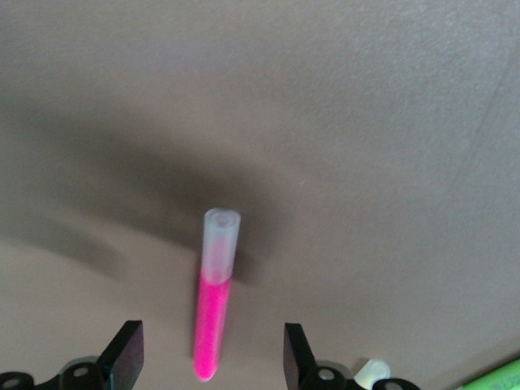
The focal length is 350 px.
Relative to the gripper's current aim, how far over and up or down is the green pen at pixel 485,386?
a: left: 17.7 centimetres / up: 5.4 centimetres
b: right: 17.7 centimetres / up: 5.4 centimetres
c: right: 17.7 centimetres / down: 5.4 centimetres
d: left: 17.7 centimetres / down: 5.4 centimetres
c: right: 17.7 centimetres / down: 5.4 centimetres
